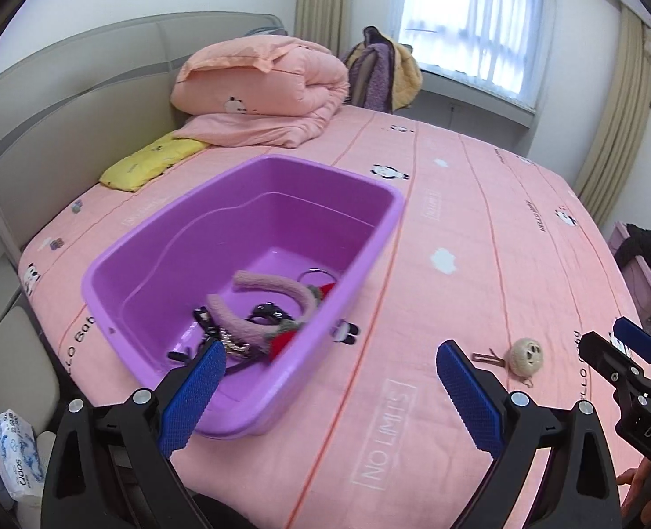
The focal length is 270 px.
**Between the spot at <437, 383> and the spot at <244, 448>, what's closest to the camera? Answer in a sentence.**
Of the spot at <437, 383> and the spot at <244, 448>, the camera is closer to the spot at <244, 448>.

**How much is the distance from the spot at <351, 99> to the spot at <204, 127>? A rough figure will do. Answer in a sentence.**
distance from the spot at <351, 99> to the spot at <204, 127> is roughly 1059 mm

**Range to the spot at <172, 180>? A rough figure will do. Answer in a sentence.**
The estimated depth of the spot at <172, 180> from the camera is 724 mm.

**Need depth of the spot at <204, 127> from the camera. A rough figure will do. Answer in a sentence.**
From where the picture was taken, the spot at <204, 127> is about 870 mm away.

